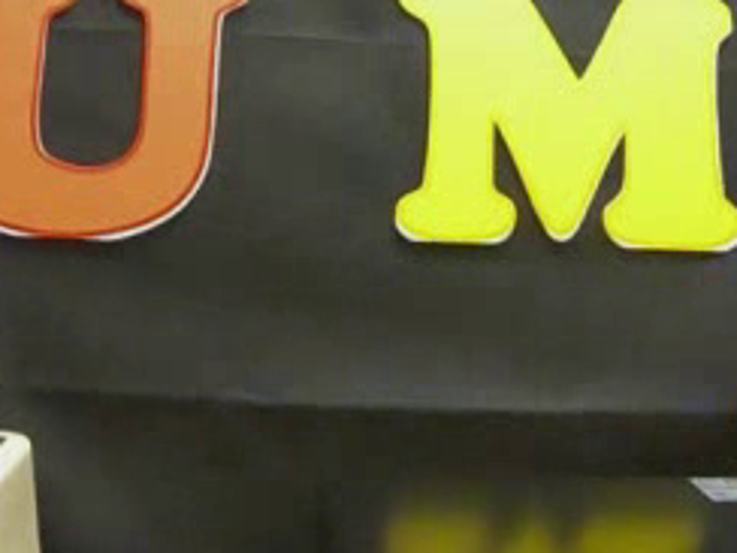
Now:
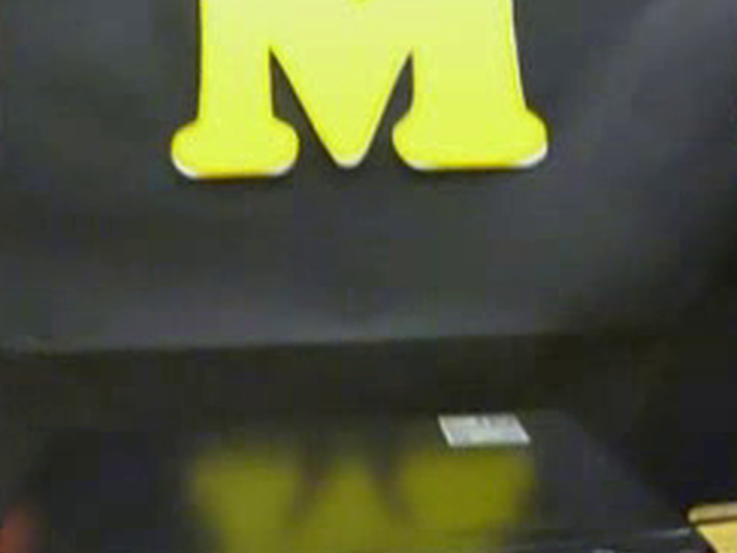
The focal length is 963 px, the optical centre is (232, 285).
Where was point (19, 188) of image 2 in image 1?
[236, 237]
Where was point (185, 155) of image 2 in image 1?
[409, 220]
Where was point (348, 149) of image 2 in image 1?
[562, 225]
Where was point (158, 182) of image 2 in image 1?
[377, 243]
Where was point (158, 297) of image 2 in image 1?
[373, 355]
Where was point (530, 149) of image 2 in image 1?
[726, 236]
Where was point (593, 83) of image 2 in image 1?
out of view
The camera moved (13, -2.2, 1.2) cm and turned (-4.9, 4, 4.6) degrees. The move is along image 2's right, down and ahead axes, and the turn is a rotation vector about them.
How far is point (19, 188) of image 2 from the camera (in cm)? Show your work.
In image 1: (236, 237)
Lens distortion: too large to triangulate
Estimated depth ≈ 82.3 cm
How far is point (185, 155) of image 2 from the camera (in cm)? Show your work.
In image 1: (409, 220)
Lens distortion: too large to triangulate
Estimated depth ≈ 82.2 cm
